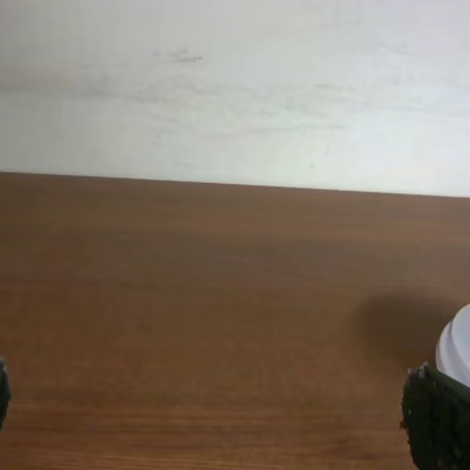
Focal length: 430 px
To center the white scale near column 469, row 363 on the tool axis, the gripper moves 17 centimetres to the right and 13 centimetres down.
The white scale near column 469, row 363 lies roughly 26 centimetres from the fingertips.
